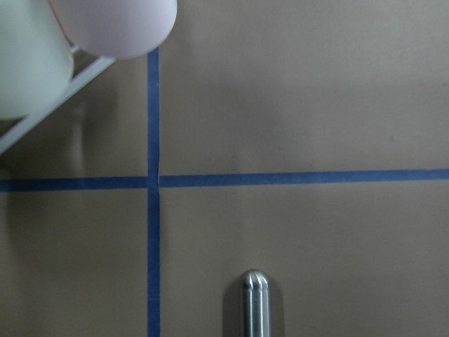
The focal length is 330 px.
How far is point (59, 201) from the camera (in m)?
0.261
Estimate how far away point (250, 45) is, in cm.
28.5
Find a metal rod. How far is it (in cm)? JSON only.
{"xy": [255, 281], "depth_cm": 24.5}
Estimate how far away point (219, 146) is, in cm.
27.3
